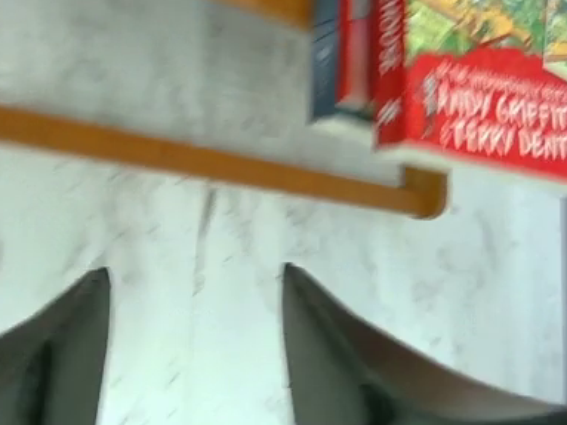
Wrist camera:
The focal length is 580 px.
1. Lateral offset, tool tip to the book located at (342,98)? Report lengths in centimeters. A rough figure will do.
Right 6cm.
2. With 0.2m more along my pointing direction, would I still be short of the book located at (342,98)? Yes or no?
No.
